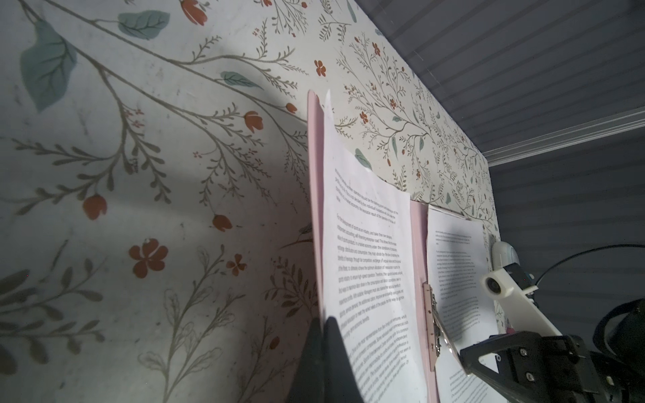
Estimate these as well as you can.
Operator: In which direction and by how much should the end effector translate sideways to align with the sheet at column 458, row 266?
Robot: 8.6 inches right
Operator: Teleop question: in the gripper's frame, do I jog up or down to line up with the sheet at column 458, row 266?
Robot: down
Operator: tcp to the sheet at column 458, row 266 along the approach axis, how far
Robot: 8.4 inches
